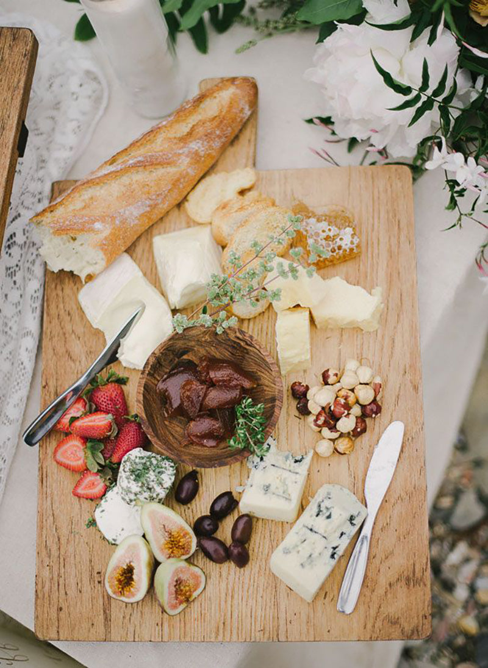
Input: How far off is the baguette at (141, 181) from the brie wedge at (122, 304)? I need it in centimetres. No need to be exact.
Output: 11 centimeters
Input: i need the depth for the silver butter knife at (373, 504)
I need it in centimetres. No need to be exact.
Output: 81 centimeters
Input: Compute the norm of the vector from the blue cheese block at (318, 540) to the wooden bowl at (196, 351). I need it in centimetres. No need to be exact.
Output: 19 centimeters
